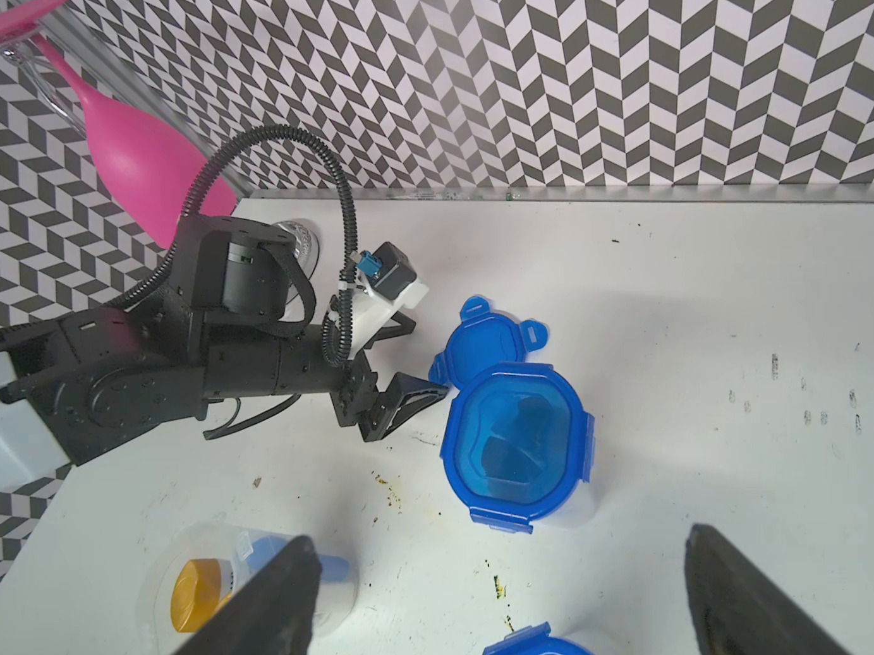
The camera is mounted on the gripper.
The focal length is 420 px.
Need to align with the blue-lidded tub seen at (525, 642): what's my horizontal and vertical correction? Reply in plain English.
0.021 m to the right and 0.124 m down to line up with the blue-lidded tub seen at (525, 642).

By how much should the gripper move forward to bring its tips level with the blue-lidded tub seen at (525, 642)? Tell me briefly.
Close to 0.048 m.

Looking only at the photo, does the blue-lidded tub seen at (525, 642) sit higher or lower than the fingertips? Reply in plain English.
In the photo, the blue-lidded tub seen at (525, 642) appears lower than the fingertips.

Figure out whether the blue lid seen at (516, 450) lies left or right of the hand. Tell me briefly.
It's right for the blue lid seen at (516, 450).

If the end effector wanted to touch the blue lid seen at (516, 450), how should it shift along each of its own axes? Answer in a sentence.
It's 0.021 m to the right, 0.084 m down and 0.120 m forward in the gripper's frame.

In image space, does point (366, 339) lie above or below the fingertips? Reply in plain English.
Point (366, 339) appears above the fingertips in the image.

